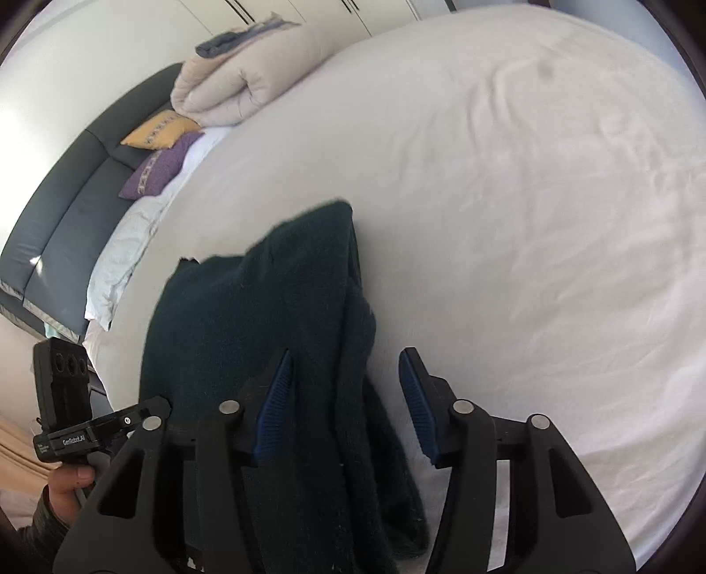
Query: Work out whether the yellow cushion or the surface at <419, 194> is the more distant one. Tell me briefly.
Result: the yellow cushion
Query: Would you say the surface at <350, 147> sits under 600mm away from the camera? Return a boolean.
Result: True
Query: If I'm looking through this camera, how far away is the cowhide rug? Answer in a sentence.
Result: I can't tell, because I don't see any cowhide rug.
